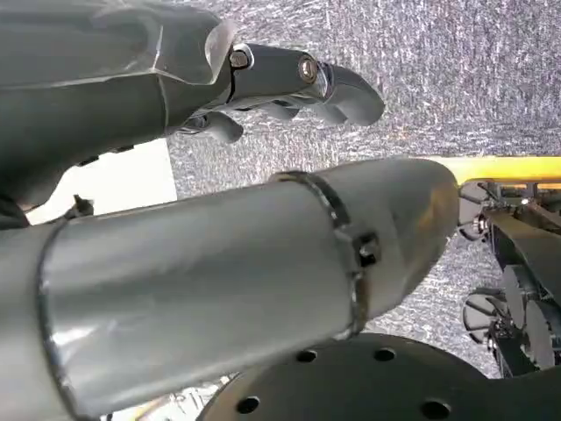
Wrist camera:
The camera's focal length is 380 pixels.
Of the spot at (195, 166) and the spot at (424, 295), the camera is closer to the spot at (424, 295).
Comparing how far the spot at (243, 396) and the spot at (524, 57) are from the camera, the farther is the spot at (524, 57).
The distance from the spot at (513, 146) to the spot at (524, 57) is 108 mm.
